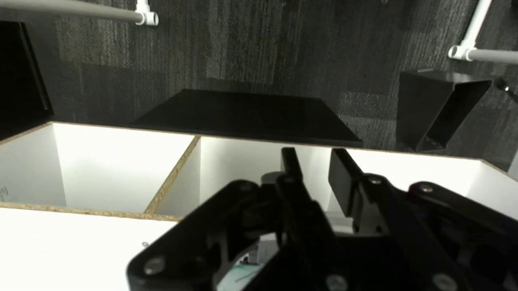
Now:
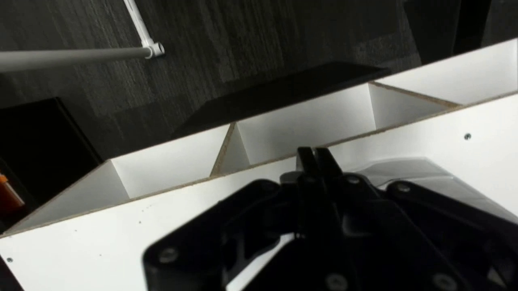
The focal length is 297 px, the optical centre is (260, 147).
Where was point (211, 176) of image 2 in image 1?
[145, 213]
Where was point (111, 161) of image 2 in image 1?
[54, 125]
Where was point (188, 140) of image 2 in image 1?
[145, 137]
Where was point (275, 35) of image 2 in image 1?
[274, 53]
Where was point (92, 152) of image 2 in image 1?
[42, 94]
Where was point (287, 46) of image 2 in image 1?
[281, 67]
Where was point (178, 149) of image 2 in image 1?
[131, 142]
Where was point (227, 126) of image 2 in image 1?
[191, 138]
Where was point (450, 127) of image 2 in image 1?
hidden
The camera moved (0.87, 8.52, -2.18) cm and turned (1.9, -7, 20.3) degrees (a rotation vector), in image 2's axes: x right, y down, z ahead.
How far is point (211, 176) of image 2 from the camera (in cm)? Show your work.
Match in image 1: (145, 213)
Lens distortion: small
Corrected for the turn = (145, 213) rotated by (-1.9, 7, -20.3) degrees = (214, 250)
Disparity in y = 250 - 176 = 74 px
Pixels from centre = 250 - 147 = 103 px
Depth = (focal length * move down - pixels from centre * move ahead) / disparity = (297 * 8.52 - 103 * (-2.18)) / 74 = (2530.44 - (-224.54)) / 74 = 2754.98 / 74 = 37.2 cm
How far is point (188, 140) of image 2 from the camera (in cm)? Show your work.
Match in image 1: (145, 137)
Lens distortion: small
Corrected for the turn = (145, 137) rotated by (-1.9, 7, -20.3) degrees = (189, 180)
Disparity in y = 180 - 140 = 40 px
Pixels from centre = 180 - 147 = 33 px
Depth = (focal length * move down - pixels from centre * move ahead) / disparity = (297 * 8.52 - 33 * (-2.18)) / 40 = (2530.44 - (-71.94)) / 40 = 2602.38 / 40 = 65.1 cm
